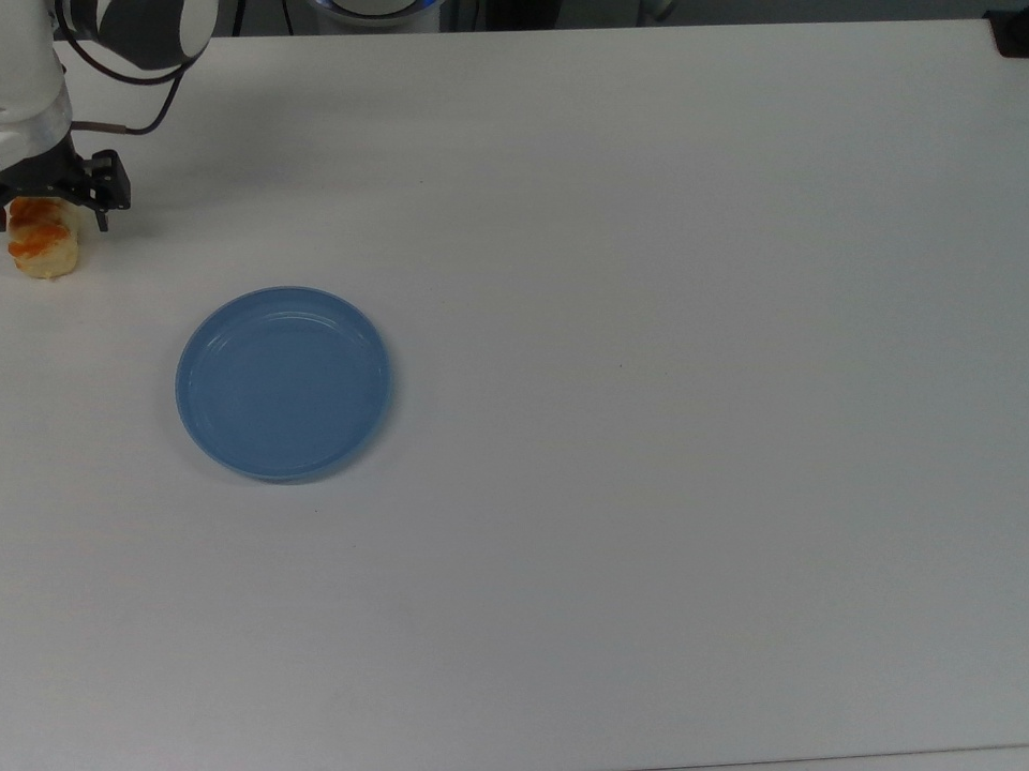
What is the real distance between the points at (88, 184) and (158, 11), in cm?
25.1
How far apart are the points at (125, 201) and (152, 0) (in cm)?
25.3
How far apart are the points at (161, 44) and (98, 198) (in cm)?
24.3
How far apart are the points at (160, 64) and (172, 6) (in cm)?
5.3
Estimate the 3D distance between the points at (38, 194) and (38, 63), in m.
0.205
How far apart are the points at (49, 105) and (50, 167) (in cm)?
7.9
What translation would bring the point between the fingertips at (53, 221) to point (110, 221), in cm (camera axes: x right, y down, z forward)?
5.7, 0.0, -0.2
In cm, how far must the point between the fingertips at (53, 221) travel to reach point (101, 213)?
5.9
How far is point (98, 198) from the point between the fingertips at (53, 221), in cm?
6.6
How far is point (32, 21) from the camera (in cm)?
65.4
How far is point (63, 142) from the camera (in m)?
0.793
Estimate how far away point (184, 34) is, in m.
0.701
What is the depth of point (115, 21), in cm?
68.8
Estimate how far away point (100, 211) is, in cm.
89.9
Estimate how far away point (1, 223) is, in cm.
90.5
